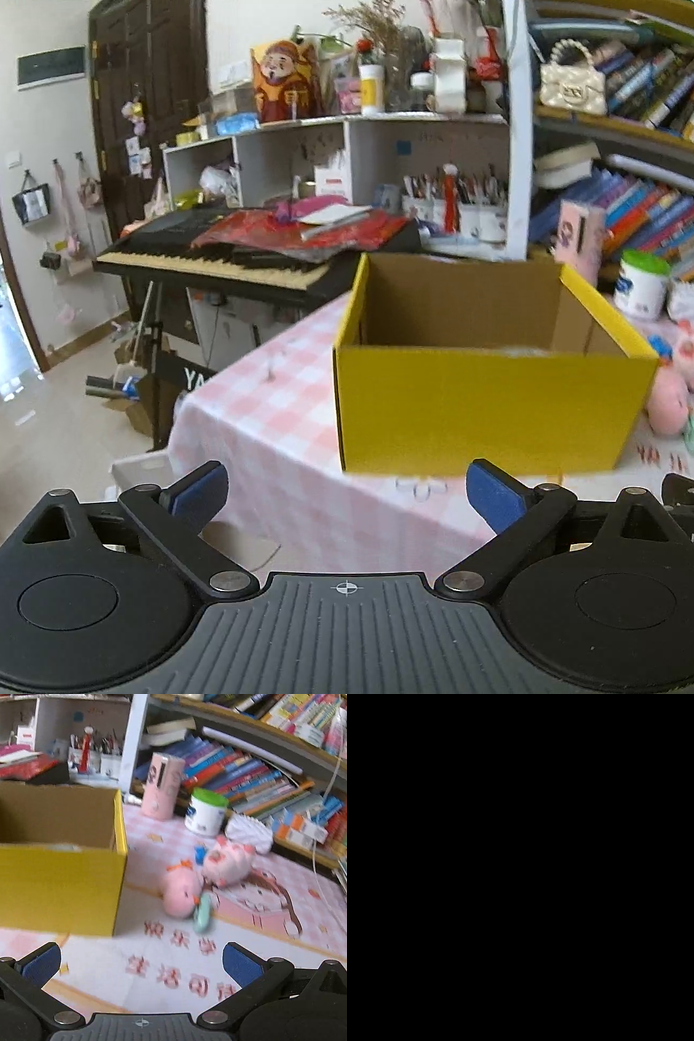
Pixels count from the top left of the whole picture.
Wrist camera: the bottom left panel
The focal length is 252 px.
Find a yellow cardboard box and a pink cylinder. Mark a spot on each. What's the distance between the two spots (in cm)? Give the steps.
Yellow cardboard box: at (25, 882), depth ≈ 23.2 cm
Pink cylinder: at (162, 785), depth ≈ 56.5 cm
Offset in the image plane ≈ 28.9 cm
Depth offset = 56.5 - 23.2 = 33.3 cm
Distance = √(offset in the image plane² + depth offset²) = √(28.9² + 33.3²) = 44.1 cm
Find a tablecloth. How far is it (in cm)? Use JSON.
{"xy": [115, 964], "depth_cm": 26.8}
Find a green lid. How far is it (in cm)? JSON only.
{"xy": [210, 798], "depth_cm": 54.9}
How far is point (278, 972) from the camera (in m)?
0.076
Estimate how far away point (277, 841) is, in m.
0.622
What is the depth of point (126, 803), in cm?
66.6
